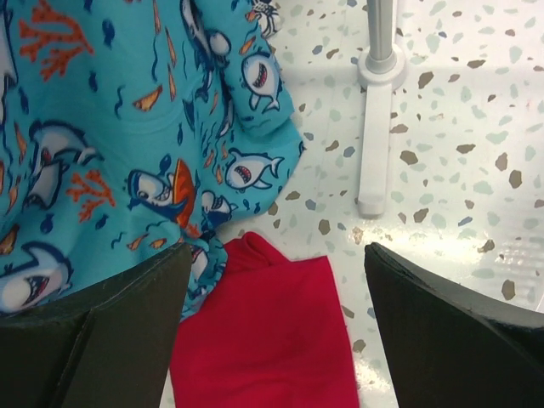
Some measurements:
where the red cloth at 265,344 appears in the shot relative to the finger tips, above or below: Below.
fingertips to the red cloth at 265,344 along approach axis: 4.5 centimetres.
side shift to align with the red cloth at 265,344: 1.4 centimetres left.
